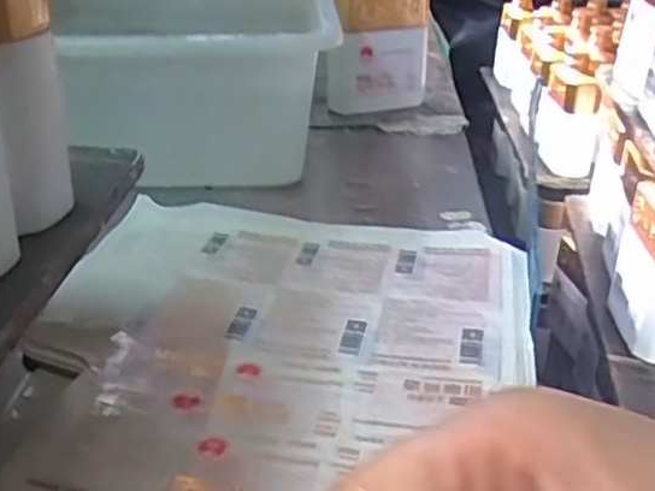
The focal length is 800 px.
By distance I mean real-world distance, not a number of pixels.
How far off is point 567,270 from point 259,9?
1.839 feet

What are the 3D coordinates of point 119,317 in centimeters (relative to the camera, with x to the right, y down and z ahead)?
(-13.6, 4.7, 52.5)

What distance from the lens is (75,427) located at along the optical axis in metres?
0.430

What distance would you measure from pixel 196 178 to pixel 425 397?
1.217 feet

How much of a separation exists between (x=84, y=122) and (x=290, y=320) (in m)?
0.312

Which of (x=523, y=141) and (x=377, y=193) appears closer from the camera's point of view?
(x=377, y=193)

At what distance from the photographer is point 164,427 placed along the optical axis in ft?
1.425

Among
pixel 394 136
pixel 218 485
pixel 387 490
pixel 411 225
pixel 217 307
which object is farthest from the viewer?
pixel 394 136

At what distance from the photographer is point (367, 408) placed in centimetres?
44.7

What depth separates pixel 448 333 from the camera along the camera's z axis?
1.667 ft

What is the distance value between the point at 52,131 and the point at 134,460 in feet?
0.560

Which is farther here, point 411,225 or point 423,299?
point 411,225

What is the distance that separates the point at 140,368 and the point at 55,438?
7.1 cm

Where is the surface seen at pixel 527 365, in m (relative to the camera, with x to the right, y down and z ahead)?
(0.119, 0.071, 0.478)

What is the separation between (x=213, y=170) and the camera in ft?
2.419

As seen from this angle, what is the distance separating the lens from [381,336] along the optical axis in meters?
0.511

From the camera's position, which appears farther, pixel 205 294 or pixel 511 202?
pixel 511 202

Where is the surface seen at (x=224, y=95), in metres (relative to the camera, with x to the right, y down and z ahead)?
(-0.087, -0.126, 0.674)

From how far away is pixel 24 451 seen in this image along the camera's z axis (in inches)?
16.20

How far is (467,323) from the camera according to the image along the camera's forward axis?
521 millimetres

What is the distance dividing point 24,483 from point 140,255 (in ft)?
0.828

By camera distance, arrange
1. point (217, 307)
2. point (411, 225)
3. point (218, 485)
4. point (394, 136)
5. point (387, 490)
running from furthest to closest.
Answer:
point (394, 136)
point (411, 225)
point (217, 307)
point (218, 485)
point (387, 490)

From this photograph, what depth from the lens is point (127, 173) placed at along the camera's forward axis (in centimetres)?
45.0
